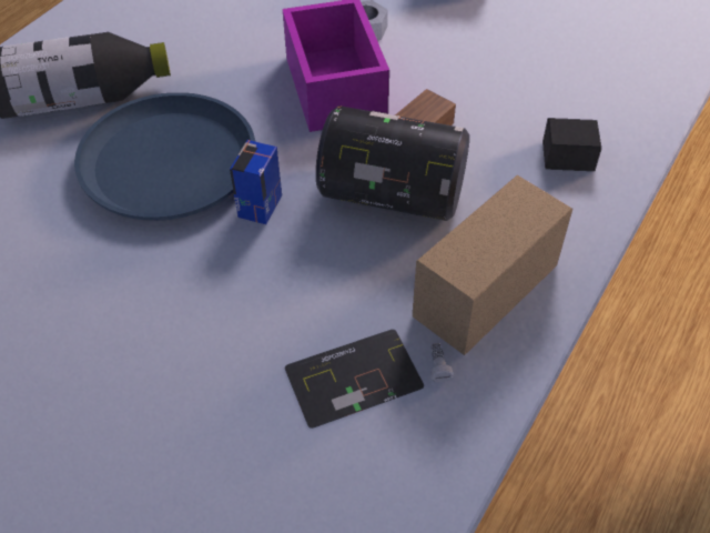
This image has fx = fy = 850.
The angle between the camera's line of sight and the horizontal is 51°.
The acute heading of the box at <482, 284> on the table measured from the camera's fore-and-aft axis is 44°.
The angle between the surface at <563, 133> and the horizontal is 0°.
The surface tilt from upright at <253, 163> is 90°.
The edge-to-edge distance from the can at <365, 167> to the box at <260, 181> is 3.3cm.
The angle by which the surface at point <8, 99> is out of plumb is 8°.
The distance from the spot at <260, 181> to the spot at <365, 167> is 8.1cm.
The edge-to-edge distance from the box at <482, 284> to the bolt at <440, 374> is 0.9cm.
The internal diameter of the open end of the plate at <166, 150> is 14.3cm.
